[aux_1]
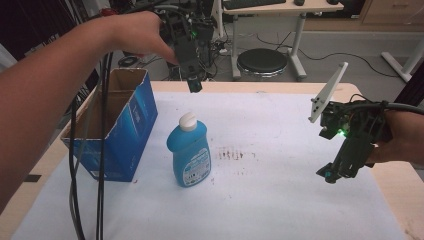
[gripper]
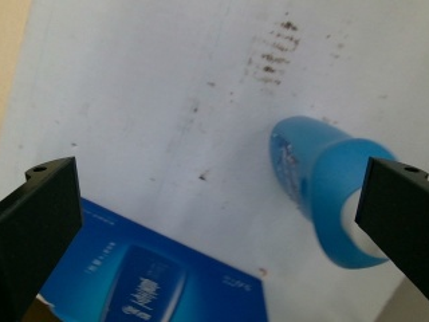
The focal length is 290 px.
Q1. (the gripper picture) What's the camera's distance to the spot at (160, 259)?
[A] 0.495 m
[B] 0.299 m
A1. B

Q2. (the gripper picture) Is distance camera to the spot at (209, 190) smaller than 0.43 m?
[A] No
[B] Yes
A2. B

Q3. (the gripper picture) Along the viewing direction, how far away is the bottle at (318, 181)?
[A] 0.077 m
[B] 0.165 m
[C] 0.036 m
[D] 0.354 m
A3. B

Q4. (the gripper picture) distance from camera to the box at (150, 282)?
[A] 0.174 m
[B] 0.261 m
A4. B

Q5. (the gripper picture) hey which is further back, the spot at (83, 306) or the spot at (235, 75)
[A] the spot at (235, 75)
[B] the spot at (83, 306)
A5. A

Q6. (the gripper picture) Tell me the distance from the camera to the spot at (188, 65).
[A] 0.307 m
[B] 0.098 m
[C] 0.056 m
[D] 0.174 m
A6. A

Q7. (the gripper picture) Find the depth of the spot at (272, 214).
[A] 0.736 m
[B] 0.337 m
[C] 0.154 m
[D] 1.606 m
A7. B

